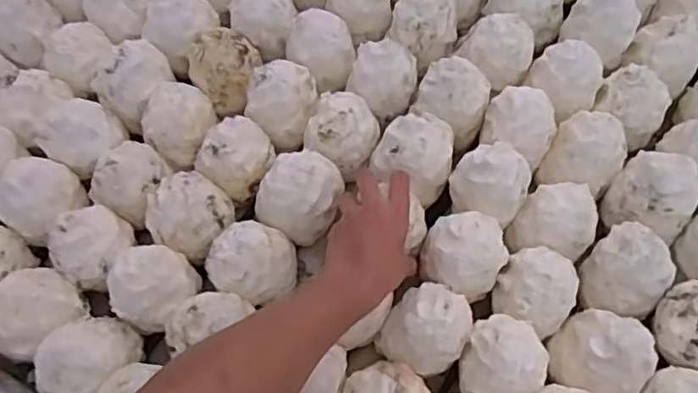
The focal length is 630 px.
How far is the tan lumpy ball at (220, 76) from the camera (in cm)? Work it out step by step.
Edges: (222, 26), (222, 116)
True size ≈ 10.9 cm
Size in the image = 116 - 26 = 90 px
Depth = focal length * true size / size in the image = 630 * 10.9 / 90 = 76.3 cm
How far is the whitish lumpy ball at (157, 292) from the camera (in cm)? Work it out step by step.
Edges: (178, 252), (119, 317)
True size ≈ 9.4 cm
Size in the image = sqrt((178 - 119)^2 + (317 - 252)^2) = 88 px
Depth = focal length * true size / size in the image = 630 * 9.4 / 88 = 67.3 cm
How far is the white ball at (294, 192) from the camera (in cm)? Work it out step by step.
Edges: (321, 154), (276, 228)
True size ≈ 9.8 cm
Size in the image = sqrt((321 - 276)^2 + (228 - 154)^2) = 87 px
Depth = focal length * true size / size in the image = 630 * 9.8 / 87 = 71.0 cm
